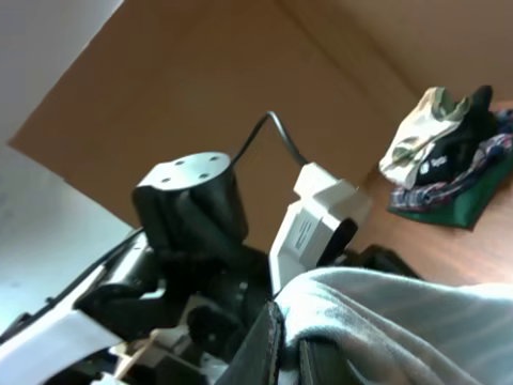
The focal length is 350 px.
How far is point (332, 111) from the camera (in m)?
0.98
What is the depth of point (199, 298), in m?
0.27
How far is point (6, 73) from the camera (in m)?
2.10
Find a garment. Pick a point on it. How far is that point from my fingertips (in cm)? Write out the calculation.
Where the fingertips would meet: at (295, 318), depth ≈ 9.5 cm
Garment: at (433, 119), depth ≈ 66.6 cm
Ahead = object depth − fingertip depth = 66.6 − 9.5 = 57.1 cm
Right of the fingertips ≈ 26.5 cm
Down from the fingertips ≈ -17.4 cm
Straight-line distance = √(ahead² + right² + down²) = √(57.1² + 26.5² + (-17.4)²) = 65.3 cm
